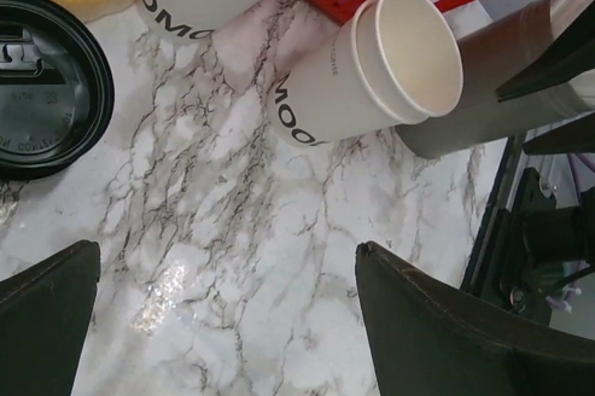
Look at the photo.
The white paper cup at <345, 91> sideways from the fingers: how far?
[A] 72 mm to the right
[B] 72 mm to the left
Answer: A
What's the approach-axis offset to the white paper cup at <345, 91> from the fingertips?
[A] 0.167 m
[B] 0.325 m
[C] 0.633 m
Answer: A
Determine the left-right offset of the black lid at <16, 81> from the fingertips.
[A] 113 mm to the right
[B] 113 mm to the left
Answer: B
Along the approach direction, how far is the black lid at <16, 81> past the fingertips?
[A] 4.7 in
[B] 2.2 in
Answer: A
